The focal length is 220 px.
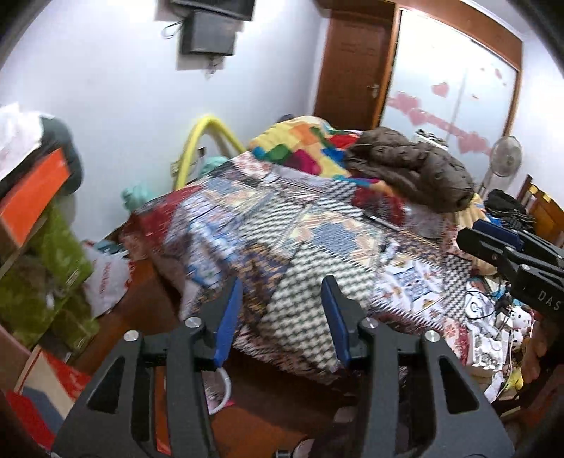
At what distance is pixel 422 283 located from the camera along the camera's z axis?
455mm

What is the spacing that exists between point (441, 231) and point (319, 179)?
1.668 ft

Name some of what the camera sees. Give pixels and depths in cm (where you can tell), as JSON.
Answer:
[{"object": "green boxes", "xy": [53, 275]}, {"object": "crumpled plastic bag", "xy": [106, 278], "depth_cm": 67.6}, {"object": "patterned bedspread", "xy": [300, 240], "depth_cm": 53.4}, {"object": "cable clutter", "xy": [494, 317]}]

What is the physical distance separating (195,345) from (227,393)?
564 millimetres

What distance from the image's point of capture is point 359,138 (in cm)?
85.9

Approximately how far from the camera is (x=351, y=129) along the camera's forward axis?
8.877ft

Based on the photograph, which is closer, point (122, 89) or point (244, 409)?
point (244, 409)

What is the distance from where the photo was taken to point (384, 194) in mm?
712

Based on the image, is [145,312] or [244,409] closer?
[244,409]

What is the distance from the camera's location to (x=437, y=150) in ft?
2.712

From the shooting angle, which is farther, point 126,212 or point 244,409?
point 126,212

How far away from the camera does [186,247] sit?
0.463 m

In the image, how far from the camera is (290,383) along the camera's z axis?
638mm

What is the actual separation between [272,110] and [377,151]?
1.610 meters

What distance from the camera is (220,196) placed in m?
0.580

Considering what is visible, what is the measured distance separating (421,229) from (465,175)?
0.367 metres

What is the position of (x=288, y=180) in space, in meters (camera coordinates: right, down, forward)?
(0.023, -0.186, 0.860)

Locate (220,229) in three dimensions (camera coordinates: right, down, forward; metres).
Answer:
(-0.141, 0.007, 0.485)
